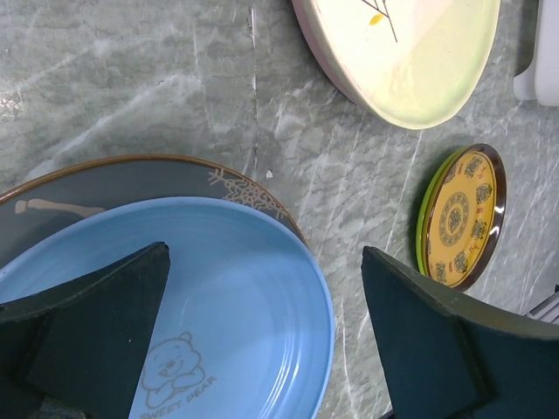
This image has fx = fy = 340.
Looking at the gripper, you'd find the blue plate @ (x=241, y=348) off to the left in this shot.
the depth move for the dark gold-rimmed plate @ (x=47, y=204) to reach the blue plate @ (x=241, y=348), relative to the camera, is farther
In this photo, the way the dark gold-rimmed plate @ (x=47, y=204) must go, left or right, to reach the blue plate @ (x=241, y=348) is right.
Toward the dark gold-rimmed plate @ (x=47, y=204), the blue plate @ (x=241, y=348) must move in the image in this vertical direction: up.
